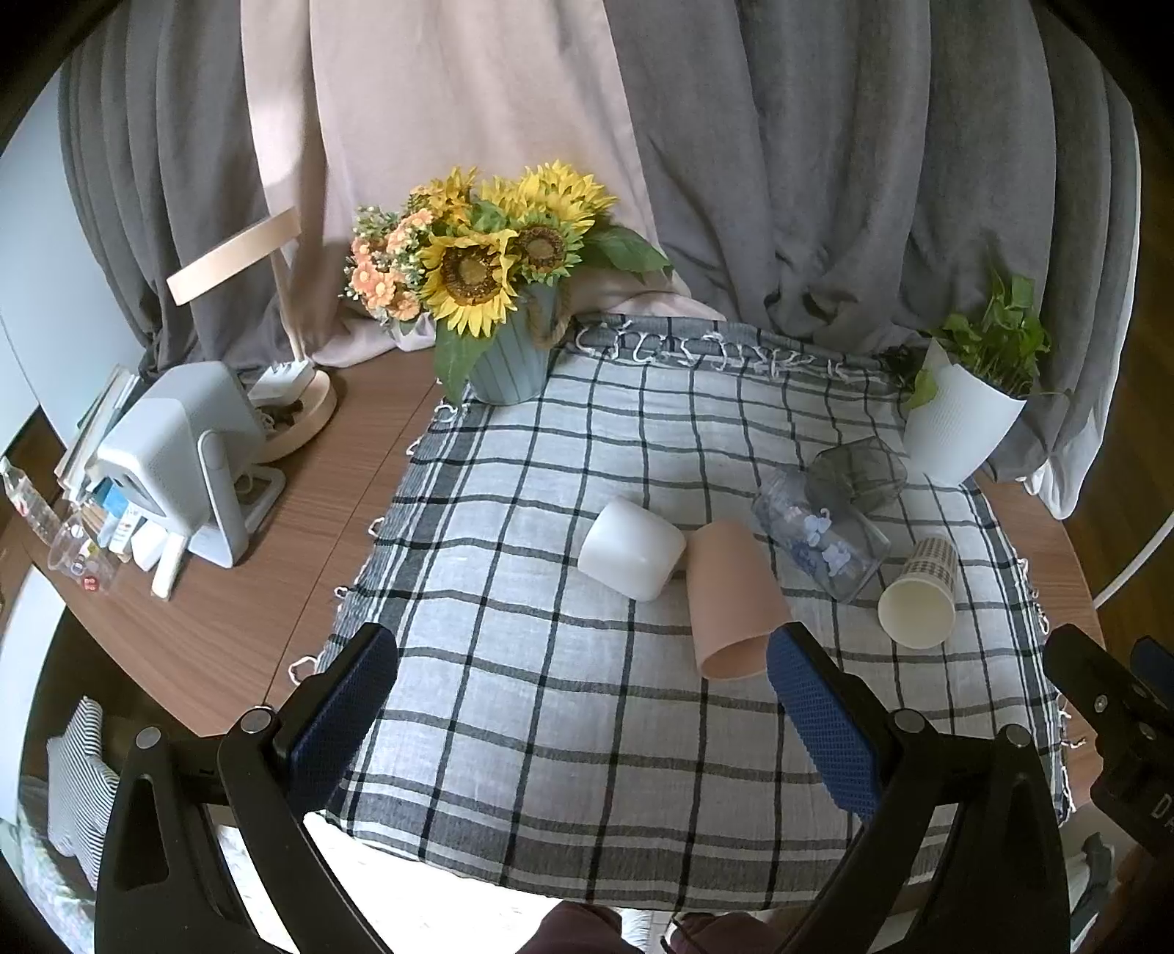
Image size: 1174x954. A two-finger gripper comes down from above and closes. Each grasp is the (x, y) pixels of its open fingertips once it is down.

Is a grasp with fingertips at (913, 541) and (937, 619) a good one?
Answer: No

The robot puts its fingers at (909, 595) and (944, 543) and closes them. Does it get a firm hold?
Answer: No

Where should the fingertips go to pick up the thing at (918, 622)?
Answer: [[889, 553], [959, 605]]

